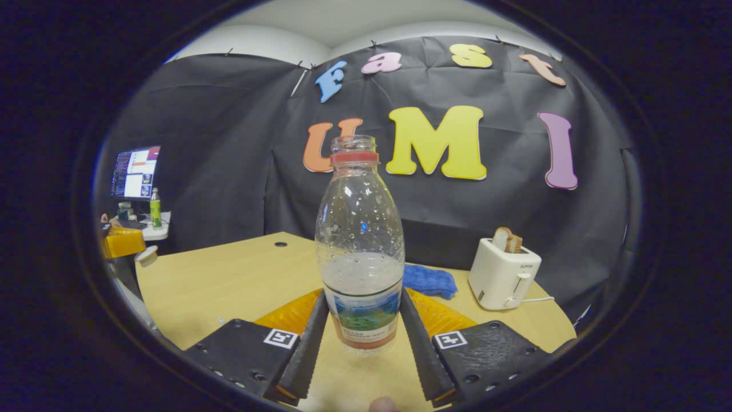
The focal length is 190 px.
- dist the point at (x=454, y=94) to the point at (x=480, y=271) (cm): 72
- distance from camera to the point at (x=452, y=210) (cm): 55
- the point at (x=337, y=264)-the point at (x=450, y=213) closer to camera: point at (x=337, y=264)
- the point at (x=452, y=210)–the point at (x=429, y=325) distance (cm): 54
